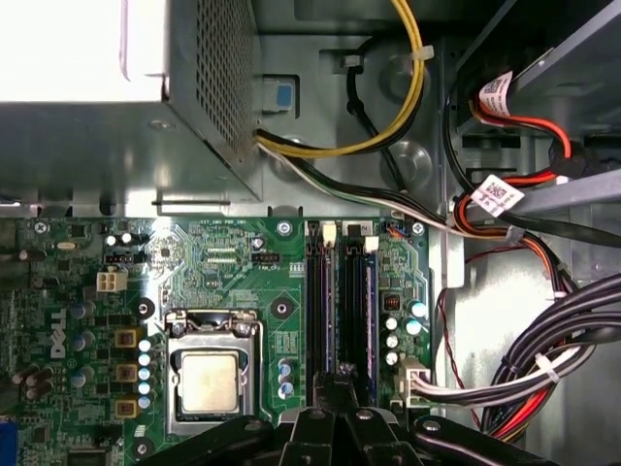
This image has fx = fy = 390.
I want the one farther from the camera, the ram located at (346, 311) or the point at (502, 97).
the ram located at (346, 311)
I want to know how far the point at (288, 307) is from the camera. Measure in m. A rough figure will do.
0.21 m
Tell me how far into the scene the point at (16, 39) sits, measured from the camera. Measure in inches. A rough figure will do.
3 in
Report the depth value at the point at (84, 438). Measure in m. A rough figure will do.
0.20 m
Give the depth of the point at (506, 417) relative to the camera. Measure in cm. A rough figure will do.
16 cm
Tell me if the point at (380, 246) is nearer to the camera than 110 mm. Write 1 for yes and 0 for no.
0
